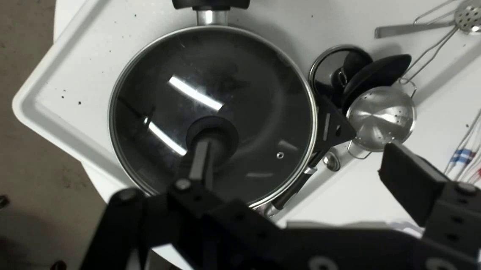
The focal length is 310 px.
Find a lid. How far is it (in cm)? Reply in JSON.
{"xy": [211, 78], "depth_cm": 43.7}
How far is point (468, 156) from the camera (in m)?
0.505
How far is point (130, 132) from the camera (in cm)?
42.2
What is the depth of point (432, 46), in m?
0.438
